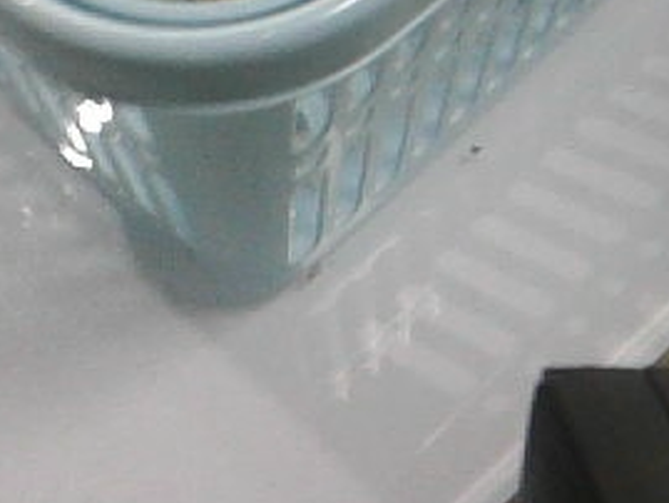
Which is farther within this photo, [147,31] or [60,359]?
[60,359]

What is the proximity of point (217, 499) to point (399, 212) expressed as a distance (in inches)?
4.61

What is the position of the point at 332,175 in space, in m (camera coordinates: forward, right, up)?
(0.359, -0.001, 0.022)

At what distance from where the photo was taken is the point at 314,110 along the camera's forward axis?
0.325m

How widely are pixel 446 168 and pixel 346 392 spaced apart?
0.092 metres

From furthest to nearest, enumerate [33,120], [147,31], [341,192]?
[33,120] → [341,192] → [147,31]

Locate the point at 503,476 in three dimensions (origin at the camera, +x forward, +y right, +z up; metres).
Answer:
(0.390, 0.052, -0.069)

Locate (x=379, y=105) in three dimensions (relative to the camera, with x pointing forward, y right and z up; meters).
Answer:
(0.346, 0.013, 0.041)

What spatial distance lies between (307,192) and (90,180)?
112 millimetres

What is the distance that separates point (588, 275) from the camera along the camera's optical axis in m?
0.422

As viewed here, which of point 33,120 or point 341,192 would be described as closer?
point 341,192

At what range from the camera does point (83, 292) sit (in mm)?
418

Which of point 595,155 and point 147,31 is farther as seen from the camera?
point 595,155

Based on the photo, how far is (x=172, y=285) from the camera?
41.9cm

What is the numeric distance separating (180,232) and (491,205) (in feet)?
0.378

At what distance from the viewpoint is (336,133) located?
33.3 centimetres

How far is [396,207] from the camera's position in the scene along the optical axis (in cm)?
43.2

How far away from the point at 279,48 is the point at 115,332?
0.197 metres

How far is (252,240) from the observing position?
36.4 centimetres

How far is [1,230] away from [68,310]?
0.136 ft

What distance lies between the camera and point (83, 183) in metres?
0.438

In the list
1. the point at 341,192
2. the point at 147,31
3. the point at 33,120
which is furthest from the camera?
the point at 33,120

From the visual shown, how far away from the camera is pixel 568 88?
456mm
